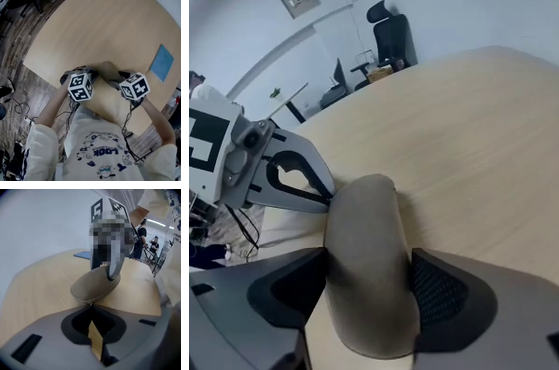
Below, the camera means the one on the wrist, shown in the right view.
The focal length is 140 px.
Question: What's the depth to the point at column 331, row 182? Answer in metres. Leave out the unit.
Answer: 0.163

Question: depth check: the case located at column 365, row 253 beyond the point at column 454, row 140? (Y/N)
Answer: N

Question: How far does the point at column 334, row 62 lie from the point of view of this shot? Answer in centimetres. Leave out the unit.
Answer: 186.8

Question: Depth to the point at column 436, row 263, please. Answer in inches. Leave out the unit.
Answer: 2.5

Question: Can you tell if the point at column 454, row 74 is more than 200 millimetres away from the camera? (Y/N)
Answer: Y

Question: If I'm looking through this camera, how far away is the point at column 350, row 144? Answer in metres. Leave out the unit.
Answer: 0.263

